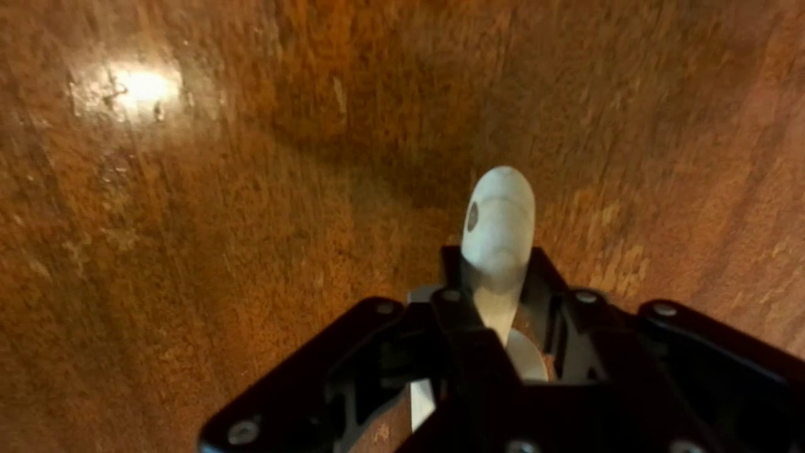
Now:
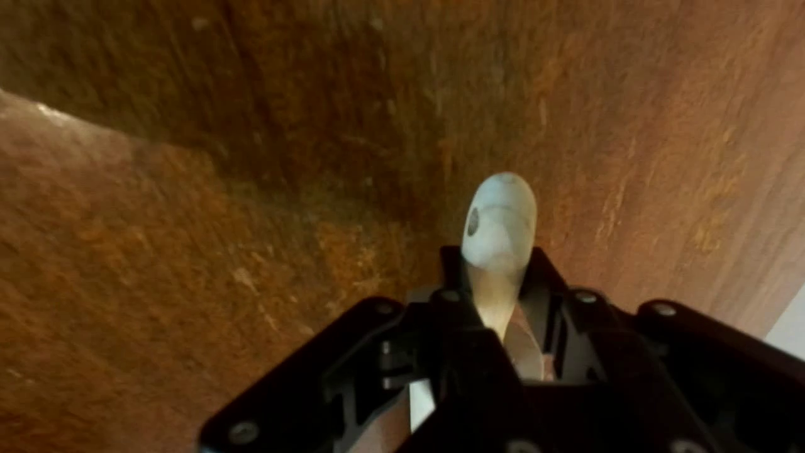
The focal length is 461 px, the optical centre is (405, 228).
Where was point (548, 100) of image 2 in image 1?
[345, 84]
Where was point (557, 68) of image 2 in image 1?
[353, 49]
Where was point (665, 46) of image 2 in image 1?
[498, 69]
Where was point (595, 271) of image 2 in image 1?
hidden
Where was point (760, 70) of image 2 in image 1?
[639, 144]
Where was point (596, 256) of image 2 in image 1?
hidden
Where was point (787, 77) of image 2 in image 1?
[681, 167]
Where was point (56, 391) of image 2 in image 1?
out of view
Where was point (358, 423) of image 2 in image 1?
on the gripper
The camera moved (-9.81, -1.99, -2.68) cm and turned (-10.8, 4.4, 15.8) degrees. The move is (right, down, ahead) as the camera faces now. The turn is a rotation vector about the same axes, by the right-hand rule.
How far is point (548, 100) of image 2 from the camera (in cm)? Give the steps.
Same point in image 1: (345, 84)
Lens distortion: small
With the camera's turn undone = (345, 84) rotated by (10.8, -4.4, -15.8) degrees = (249, 9)
Parallax in x = 249 - 548 = -299 px
Pixels from centre = 249 - 405 = -156 px
Depth = (focal length * move right - pixels from centre * move ahead) / parallax = (461 * (-9.81) - (-156) * (-2.68)) / (-299) = (-4522.41 - 418.08) / (-299) = -4940.49 / (-299) = 16.5 cm
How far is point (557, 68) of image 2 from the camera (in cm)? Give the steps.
Same point in image 1: (353, 49)
Lens distortion: small
With the camera's turn undone = (353, 49) rotated by (10.8, -4.4, -15.8) degrees = (245, -34)
Parallax in x = 245 - 557 = -312 px
Pixels from centre = 245 - 405 = -160 px
Depth = (focal length * move right - pixels from centre * move ahead) / parallax = (461 * (-9.81) - (-160) * (-2.68)) / (-312) = (-4522.41 - 428.8) / (-312) = -4951.21 / (-312) = 15.9 cm
